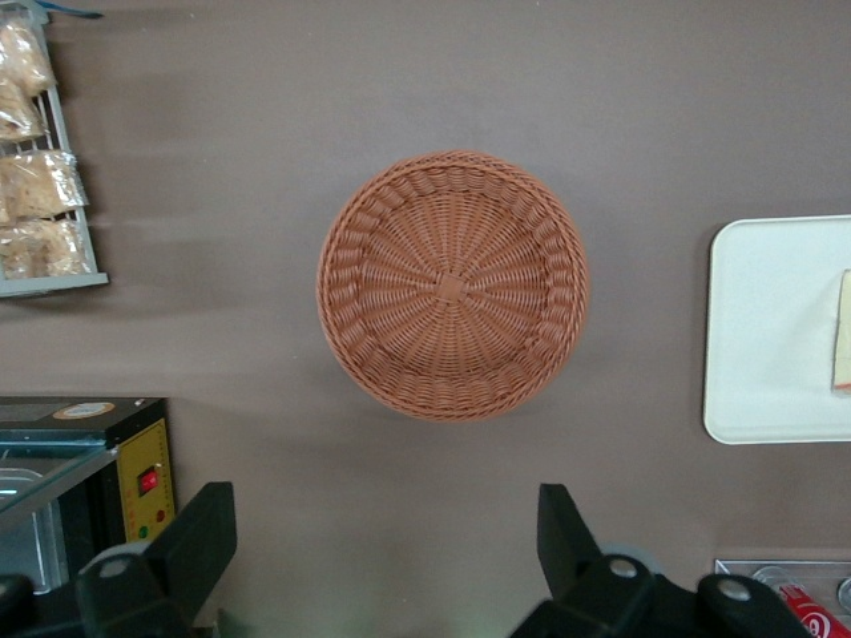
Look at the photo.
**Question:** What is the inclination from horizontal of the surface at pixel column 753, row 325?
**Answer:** Around 0 degrees.

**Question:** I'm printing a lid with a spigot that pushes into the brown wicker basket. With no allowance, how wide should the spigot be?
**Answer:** Around 273 millimeters.

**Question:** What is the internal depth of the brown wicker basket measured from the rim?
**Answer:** Around 46 millimeters.

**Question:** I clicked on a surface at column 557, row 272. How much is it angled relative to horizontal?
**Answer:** Around 57 degrees.

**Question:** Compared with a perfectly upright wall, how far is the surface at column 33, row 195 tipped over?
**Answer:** Around 87 degrees.

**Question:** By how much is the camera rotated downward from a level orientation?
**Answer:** Around 80 degrees.

